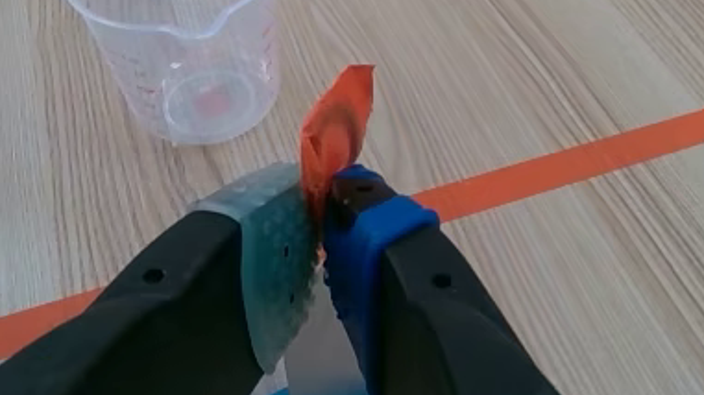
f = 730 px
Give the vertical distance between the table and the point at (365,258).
approx. 19.0cm
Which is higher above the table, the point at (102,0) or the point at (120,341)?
the point at (120,341)
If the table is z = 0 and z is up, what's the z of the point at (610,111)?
approx. 0.0cm
